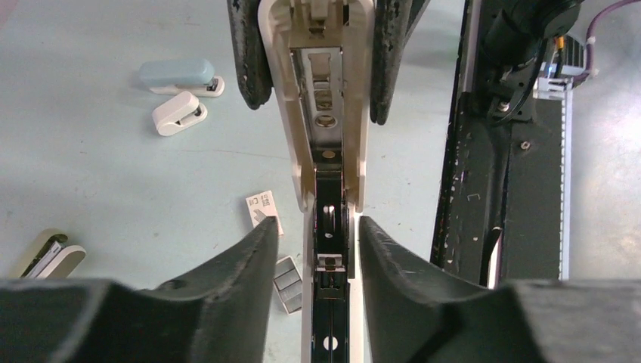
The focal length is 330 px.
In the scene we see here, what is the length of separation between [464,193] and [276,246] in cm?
30.1

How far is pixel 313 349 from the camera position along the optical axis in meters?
0.137

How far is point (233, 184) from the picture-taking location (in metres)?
0.403

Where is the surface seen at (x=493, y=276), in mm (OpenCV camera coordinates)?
(183, 101, 345)

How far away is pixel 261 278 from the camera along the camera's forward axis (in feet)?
0.338

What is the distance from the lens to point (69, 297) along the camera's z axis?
3.3cm

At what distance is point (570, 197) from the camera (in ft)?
1.205

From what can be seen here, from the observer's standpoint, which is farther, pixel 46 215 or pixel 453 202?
pixel 46 215

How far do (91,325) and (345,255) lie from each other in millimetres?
110

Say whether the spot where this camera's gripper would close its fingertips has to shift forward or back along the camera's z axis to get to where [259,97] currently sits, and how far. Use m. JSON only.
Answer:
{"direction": "back", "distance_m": 0.058}

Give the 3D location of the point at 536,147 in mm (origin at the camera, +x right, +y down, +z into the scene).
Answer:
(252, -42, 381)

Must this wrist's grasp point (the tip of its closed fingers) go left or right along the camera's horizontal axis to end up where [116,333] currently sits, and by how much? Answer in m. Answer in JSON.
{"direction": "left", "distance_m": 0.021}

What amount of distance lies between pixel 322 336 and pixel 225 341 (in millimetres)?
81

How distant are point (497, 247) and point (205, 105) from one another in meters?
0.400

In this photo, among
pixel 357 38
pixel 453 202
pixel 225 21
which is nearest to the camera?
pixel 357 38

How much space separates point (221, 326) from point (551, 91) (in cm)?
47.9

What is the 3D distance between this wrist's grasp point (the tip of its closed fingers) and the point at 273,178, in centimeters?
25.9

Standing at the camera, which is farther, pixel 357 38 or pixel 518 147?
pixel 518 147

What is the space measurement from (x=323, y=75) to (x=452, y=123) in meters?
0.355

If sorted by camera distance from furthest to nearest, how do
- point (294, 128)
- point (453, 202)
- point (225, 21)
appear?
point (225, 21) → point (453, 202) → point (294, 128)

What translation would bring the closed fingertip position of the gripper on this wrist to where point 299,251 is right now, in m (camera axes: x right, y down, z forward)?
(-0.024, 0.061, 0.223)

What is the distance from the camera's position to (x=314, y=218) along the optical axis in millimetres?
134

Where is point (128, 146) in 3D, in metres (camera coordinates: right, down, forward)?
(-0.260, -0.048, 0.431)

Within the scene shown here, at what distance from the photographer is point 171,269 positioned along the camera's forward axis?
377mm

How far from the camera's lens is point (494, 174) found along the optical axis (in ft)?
1.239

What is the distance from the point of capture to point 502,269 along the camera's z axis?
34.5cm

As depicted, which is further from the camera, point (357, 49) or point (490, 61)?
point (490, 61)
